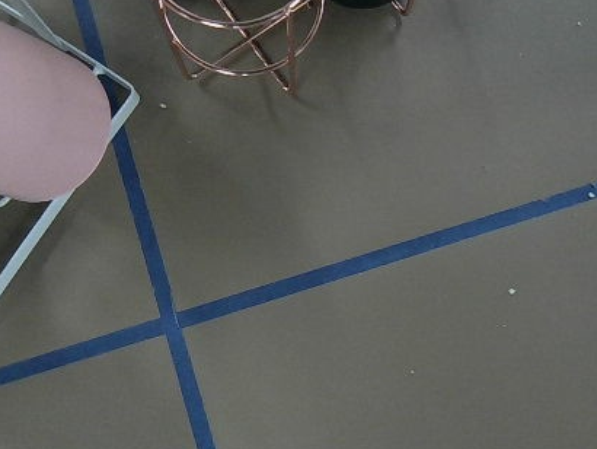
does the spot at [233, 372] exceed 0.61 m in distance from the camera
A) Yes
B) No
B) No

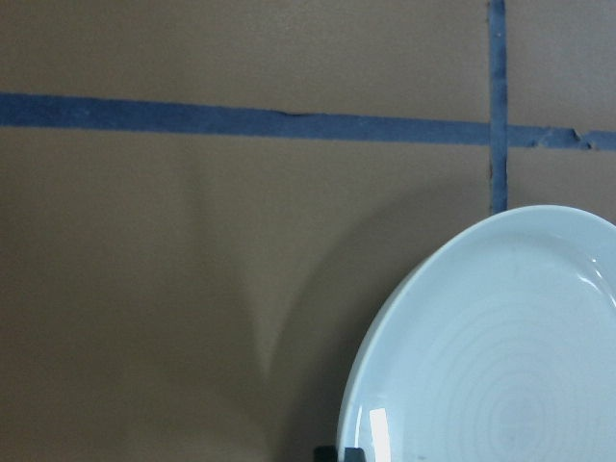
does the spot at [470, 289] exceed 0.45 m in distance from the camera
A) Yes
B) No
B) No

